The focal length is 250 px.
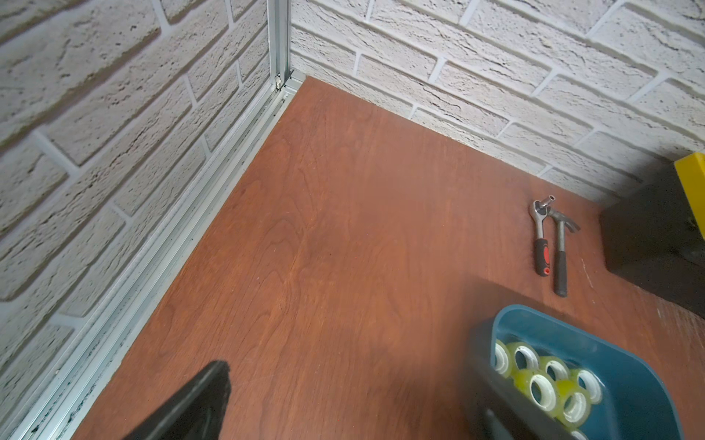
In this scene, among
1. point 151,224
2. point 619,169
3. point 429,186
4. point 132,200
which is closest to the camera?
point 132,200

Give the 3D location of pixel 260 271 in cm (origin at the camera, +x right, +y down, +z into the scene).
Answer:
(-11.8, 5.9, 33.3)

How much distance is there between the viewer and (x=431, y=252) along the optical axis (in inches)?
15.78

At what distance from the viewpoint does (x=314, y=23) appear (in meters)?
0.474

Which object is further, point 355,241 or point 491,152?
point 491,152

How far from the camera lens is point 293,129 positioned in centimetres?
45.2

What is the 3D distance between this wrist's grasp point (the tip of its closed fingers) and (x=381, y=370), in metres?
0.252

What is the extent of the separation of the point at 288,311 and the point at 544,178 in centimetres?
61.3

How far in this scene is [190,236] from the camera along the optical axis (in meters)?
0.345

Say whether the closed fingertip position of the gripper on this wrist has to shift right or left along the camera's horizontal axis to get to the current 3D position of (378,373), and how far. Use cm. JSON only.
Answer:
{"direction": "right", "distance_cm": 3.8}

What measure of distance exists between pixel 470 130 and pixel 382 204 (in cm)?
28.4

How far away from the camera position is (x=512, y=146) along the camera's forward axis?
53.3 centimetres

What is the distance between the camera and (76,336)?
11.24 inches

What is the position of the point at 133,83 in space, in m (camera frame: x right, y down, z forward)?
(-0.217, -0.135, 0.249)

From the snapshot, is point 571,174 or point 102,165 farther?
point 571,174

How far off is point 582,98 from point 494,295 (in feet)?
1.176

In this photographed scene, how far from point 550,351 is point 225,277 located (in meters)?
0.476

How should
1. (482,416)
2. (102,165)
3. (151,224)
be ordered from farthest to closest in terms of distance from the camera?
(151,224) → (102,165) → (482,416)

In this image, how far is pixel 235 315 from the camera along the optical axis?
305mm

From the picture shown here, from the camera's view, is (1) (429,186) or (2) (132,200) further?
(1) (429,186)

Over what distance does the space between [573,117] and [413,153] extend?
29.3cm

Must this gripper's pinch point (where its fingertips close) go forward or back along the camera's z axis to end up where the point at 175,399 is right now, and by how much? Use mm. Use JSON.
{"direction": "back", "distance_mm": 29}

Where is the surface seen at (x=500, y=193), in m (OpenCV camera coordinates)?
(0.304, -0.058, 0.492)

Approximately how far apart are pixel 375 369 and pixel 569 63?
533mm

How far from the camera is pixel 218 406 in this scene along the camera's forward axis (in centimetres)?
7.9

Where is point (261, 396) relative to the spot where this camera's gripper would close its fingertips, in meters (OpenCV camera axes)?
(-0.097, 0.130, 0.181)

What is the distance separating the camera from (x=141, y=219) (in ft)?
1.079
